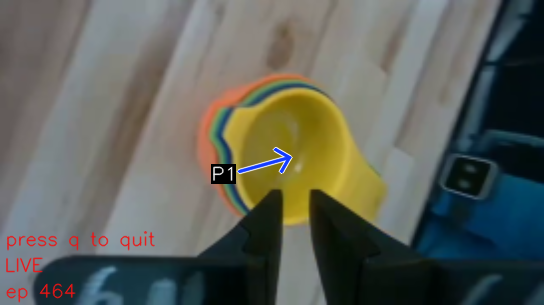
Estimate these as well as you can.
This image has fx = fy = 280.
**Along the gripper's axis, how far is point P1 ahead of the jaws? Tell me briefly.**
Around 7.5 centimeters forward.

